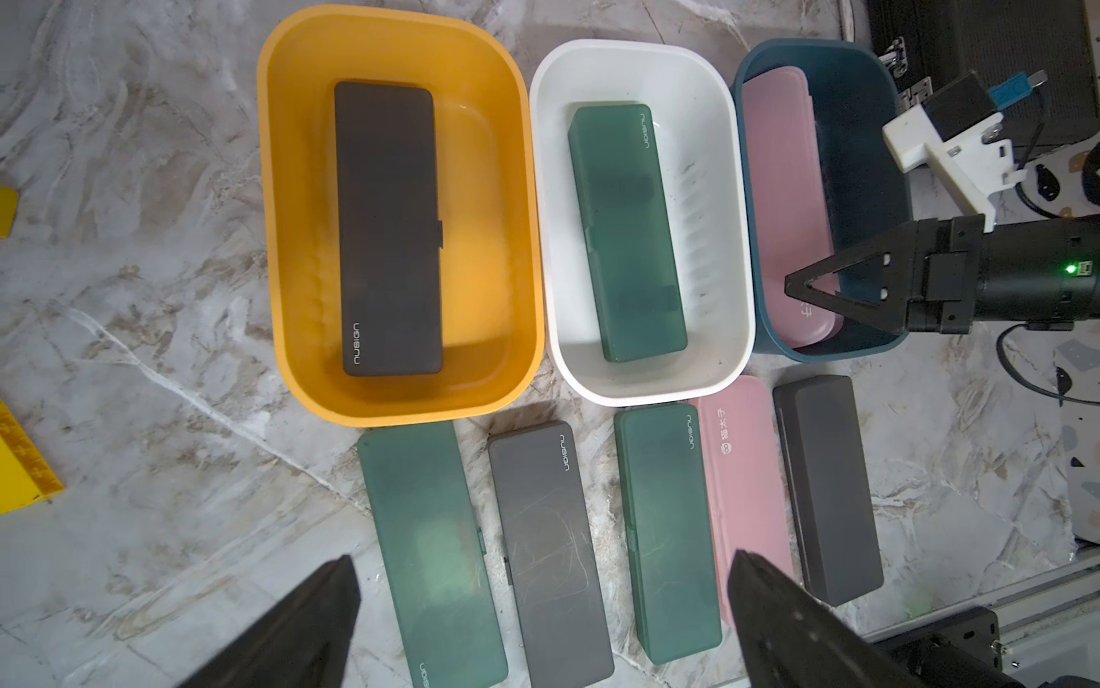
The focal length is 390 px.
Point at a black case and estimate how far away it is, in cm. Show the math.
Position in the image: (391, 233)
Endpoints: (339, 229), (440, 226)
Size in pixels = √((440 - 339)² + (229 - 226)²) = 101 px
Physical size ≈ 6.8 cm
Distance from the camera = focal length · physical size / size in pixels = 390 · 6.8 / 101 = 26.3 cm
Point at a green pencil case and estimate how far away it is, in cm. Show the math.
Position in the image: (429, 534)
Endpoints: (386, 568), (483, 546)
Size in pixels = √((483 - 386)² + (568 - 546)²) = 99 px
Physical size ≈ 6.9 cm
Distance from the camera = focal length · physical size / size in pixels = 390 · 6.9 / 99 = 27.2 cm
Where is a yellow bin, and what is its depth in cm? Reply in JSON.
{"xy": [334, 44], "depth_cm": 24.8}
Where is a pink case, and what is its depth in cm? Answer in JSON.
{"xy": [746, 495], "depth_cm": 34.3}
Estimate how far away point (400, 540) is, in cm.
27.4
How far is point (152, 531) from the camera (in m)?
0.264
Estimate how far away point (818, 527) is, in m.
0.352
